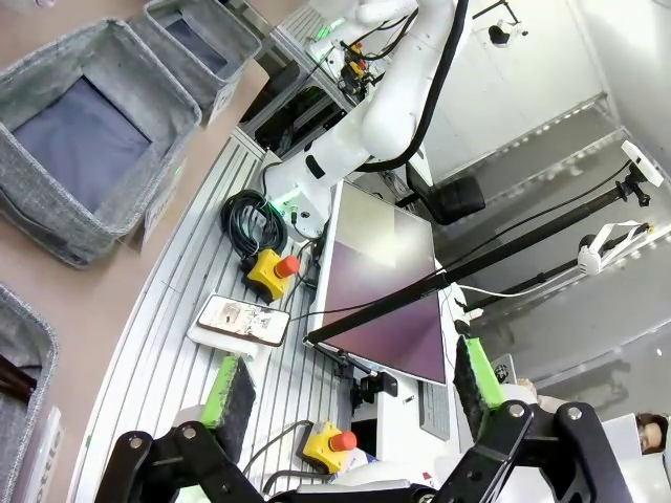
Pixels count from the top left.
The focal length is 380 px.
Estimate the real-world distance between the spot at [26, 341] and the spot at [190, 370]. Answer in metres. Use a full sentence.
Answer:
The distance of the spot at [26, 341] from the spot at [190, 370] is about 0.33 m.
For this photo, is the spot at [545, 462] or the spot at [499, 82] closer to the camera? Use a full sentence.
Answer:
Of the spot at [499, 82] and the spot at [545, 462], the one nearer the lens is the spot at [545, 462].
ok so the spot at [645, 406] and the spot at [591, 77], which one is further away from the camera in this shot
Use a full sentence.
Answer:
Of the spot at [645, 406] and the spot at [591, 77], the more remote from the camera is the spot at [591, 77].
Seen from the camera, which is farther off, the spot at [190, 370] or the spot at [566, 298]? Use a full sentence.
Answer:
In terms of distance to the camera, between the spot at [190, 370] and the spot at [566, 298] the larger belongs to the spot at [566, 298].
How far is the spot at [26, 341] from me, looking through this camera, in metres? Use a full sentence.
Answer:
Along the camera's viewing axis, the spot at [26, 341] is 0.27 m out.
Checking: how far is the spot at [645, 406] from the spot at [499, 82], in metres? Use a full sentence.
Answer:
The direct distance between the spot at [645, 406] and the spot at [499, 82] works out to 2.88 m.
